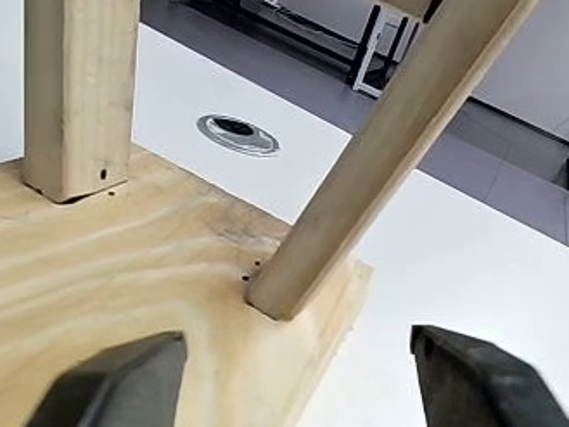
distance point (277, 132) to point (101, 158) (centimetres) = 21.5
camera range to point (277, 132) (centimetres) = 41.9
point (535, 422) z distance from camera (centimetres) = 6.0
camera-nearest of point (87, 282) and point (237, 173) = point (87, 282)
